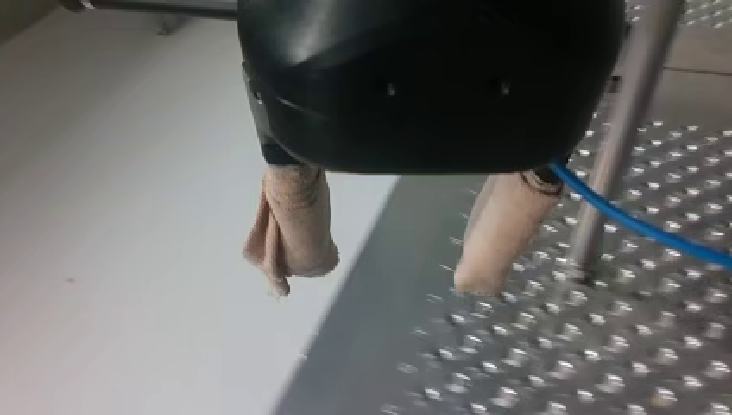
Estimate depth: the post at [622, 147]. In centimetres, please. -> Somewhere near 20.3 cm.
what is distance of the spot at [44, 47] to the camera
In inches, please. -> I'd estimate 70.1 in.
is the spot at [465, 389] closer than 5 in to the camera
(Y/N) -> N
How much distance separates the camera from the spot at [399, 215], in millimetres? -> Around 298 mm.
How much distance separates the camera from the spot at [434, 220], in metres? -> The depth is 0.293 m.
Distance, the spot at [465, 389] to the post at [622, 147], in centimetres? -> It comes to 11.6 cm.
